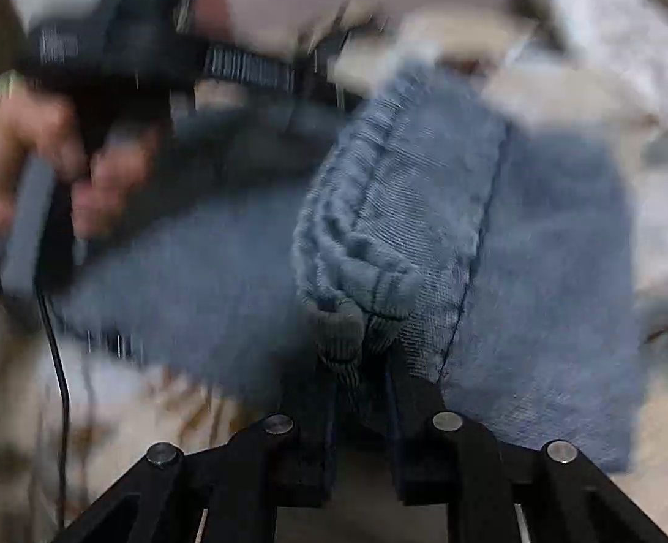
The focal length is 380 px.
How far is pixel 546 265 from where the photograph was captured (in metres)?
0.138

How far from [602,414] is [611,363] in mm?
23

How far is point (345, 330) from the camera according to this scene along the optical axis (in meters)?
0.105

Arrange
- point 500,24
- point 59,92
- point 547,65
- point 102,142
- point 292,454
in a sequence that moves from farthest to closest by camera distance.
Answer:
point 500,24
point 547,65
point 102,142
point 59,92
point 292,454

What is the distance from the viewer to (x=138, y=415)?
15.7 cm

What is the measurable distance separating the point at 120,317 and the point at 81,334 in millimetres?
43

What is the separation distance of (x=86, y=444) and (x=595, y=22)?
0.537 meters

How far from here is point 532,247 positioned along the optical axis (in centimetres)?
14.3

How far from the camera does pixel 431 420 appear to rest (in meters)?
0.077

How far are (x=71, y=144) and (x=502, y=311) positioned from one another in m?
0.178

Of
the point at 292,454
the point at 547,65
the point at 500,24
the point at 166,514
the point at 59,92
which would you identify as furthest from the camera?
the point at 500,24

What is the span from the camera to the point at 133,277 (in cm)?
18.1

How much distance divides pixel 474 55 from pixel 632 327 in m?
0.276

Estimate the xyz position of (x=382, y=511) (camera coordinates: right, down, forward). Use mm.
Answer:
(16, 87, 115)

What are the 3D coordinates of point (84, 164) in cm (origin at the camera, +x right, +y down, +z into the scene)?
(-10.3, -4.2, 12.5)

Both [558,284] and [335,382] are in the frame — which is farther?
[558,284]

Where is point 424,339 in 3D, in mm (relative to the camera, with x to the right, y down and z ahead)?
(30, 23, 122)

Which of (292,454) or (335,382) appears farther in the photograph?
(335,382)

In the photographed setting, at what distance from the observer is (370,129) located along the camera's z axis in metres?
0.143

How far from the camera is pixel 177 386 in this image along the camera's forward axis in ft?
0.539

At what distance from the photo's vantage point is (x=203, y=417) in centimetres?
14.9

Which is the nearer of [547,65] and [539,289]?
[539,289]

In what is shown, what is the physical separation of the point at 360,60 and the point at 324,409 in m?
0.345
